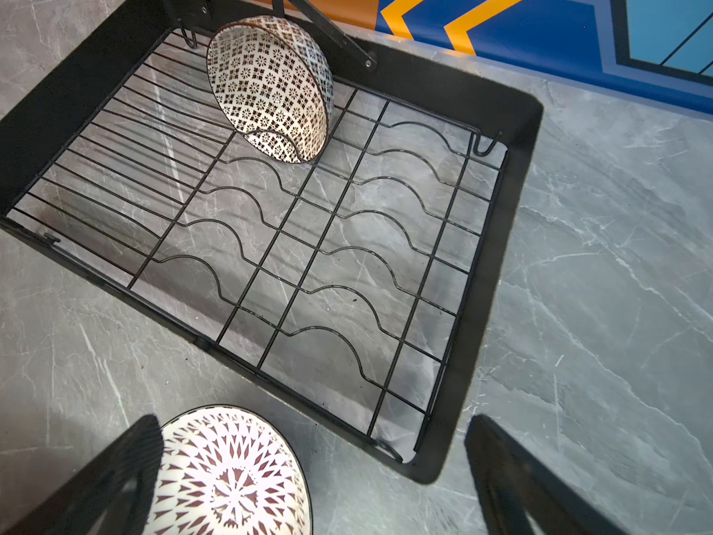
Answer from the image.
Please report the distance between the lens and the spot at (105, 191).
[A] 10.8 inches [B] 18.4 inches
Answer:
A
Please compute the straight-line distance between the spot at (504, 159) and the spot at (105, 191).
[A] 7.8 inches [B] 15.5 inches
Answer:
B
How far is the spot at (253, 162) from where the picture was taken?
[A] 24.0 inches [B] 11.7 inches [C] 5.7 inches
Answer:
B
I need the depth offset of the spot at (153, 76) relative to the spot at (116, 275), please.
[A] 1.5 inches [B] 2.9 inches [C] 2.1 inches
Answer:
B
